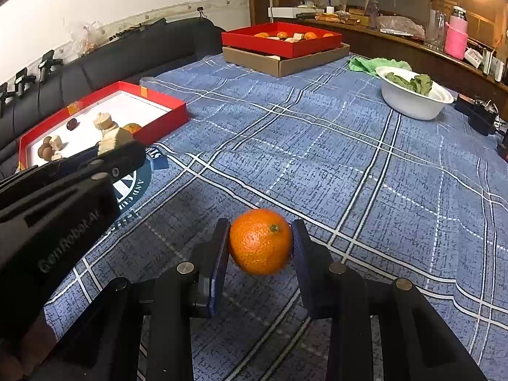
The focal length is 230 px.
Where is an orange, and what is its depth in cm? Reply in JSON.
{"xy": [261, 238], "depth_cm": 9.8}
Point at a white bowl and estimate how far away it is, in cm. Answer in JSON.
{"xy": [408, 102], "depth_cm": 28.0}
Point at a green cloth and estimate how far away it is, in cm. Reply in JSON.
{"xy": [359, 64], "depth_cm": 46.3}
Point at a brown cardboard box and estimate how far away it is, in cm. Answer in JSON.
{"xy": [275, 66], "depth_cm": 41.6}
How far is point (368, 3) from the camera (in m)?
0.712
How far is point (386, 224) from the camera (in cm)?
16.4
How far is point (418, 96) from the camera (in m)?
0.259
